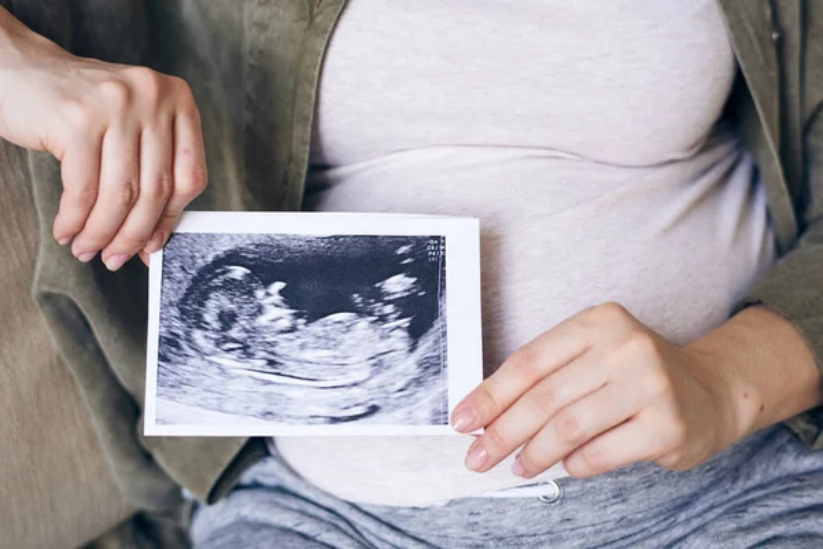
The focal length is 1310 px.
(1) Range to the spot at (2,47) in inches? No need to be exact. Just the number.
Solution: 22
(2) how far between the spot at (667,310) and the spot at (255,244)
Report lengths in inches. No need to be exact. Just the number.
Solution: 8
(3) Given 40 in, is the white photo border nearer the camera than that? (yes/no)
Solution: Yes.
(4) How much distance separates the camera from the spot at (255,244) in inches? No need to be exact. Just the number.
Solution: 23
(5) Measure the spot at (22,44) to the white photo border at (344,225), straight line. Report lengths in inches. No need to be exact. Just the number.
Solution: 6
